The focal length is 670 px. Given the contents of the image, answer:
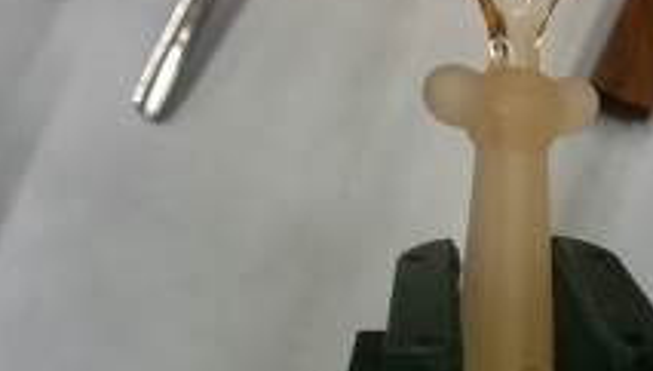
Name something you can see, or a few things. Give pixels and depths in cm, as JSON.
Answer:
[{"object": "pale beige handle", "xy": [504, 280], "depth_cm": 8.1}]

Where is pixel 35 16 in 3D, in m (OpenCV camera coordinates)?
(-0.071, -0.042, 0.188)

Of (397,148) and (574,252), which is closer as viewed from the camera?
(574,252)

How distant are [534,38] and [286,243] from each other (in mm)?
90

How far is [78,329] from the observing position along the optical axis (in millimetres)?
165

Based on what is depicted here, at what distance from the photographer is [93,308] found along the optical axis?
0.543 feet

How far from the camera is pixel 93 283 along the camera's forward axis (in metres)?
0.167

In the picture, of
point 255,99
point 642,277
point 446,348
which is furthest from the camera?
point 255,99

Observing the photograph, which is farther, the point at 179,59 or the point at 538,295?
the point at 179,59

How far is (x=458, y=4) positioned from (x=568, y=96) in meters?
0.092

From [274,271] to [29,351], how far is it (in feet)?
0.196

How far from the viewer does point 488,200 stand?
0.083 m

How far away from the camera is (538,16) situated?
0.278 ft

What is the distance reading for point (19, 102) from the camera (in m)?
0.182

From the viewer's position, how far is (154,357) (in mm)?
160

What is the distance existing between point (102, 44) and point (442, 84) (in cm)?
11.9

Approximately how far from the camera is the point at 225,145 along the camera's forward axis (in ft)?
0.556

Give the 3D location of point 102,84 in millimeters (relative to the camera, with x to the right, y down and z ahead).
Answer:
(-53, -24, 180)
